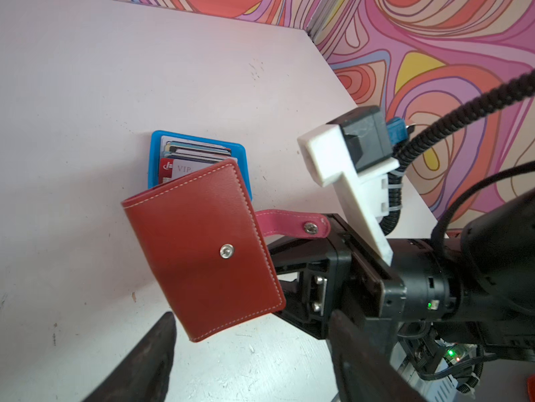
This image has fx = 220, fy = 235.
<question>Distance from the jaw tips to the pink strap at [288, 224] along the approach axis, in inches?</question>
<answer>3.1 in</answer>
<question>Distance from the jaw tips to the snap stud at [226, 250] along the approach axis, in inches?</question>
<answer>2.0 in</answer>
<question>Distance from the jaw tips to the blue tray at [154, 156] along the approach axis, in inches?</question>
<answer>8.4 in</answer>
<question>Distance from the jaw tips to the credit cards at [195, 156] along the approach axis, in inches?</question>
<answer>9.1 in</answer>
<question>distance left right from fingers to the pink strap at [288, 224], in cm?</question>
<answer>right by 2.8 cm</answer>
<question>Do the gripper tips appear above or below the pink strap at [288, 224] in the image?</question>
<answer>below</answer>
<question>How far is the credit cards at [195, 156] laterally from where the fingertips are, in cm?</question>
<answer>left by 7.5 cm</answer>
